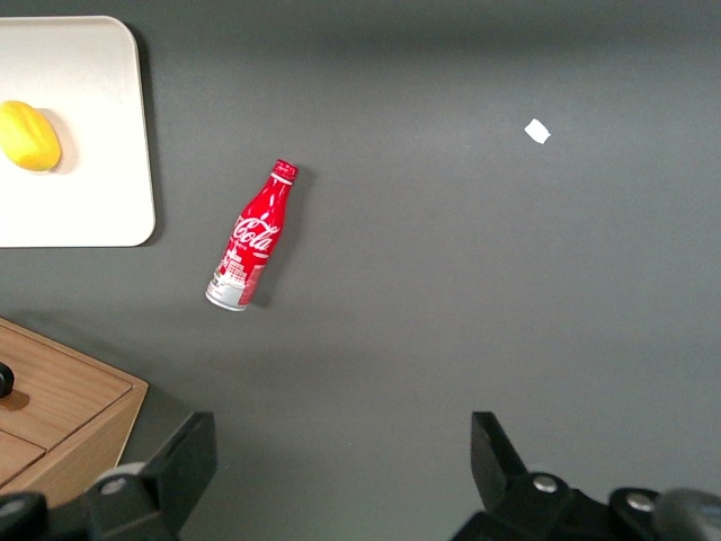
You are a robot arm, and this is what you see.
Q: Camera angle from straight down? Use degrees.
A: 10
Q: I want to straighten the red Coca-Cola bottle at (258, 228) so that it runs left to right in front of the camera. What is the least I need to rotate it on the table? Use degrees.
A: 63
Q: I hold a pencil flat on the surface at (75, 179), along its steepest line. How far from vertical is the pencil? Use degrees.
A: 90
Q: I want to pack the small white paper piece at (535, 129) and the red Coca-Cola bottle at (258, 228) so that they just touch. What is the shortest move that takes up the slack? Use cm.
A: 28
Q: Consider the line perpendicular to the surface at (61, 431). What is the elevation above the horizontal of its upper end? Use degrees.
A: 0
